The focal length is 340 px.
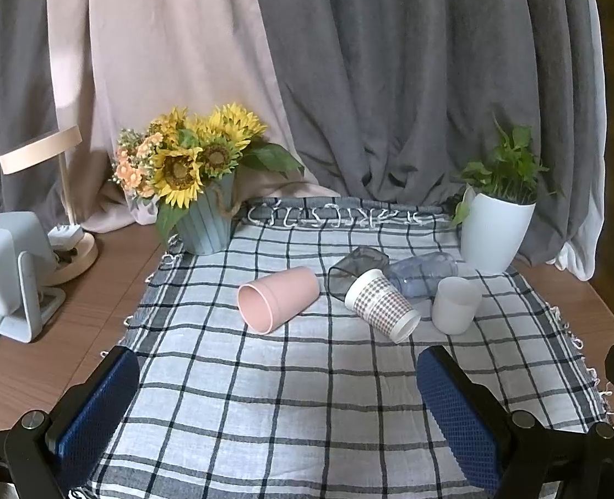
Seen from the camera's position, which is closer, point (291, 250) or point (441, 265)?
point (441, 265)

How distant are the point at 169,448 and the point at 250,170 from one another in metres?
0.536

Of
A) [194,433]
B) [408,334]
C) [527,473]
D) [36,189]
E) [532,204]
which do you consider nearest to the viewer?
[527,473]

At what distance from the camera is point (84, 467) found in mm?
58

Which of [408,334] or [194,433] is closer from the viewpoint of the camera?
[194,433]

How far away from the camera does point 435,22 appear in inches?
18.03

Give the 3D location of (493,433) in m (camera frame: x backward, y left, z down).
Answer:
(-0.063, -0.045, 0.043)

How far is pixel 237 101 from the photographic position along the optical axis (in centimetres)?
60.4

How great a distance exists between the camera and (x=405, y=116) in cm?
59.6

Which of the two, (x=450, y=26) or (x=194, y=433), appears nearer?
(x=194, y=433)

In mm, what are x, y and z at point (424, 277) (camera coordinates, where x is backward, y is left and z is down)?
(-490, -178, 41)

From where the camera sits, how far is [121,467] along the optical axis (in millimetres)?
267

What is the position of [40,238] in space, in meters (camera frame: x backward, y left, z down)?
(-0.418, 0.423, -0.018)

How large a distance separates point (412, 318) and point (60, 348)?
0.520 meters

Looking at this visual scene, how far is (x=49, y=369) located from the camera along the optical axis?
36.8 cm

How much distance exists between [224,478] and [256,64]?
2.221 feet

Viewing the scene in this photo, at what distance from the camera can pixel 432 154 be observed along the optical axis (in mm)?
614

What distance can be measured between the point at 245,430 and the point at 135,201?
61.4 cm

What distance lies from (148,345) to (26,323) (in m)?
0.233

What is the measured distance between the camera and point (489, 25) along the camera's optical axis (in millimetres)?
455

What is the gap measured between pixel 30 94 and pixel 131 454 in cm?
78.6

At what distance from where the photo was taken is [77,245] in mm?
604

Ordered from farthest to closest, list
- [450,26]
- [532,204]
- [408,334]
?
[450,26]
[532,204]
[408,334]
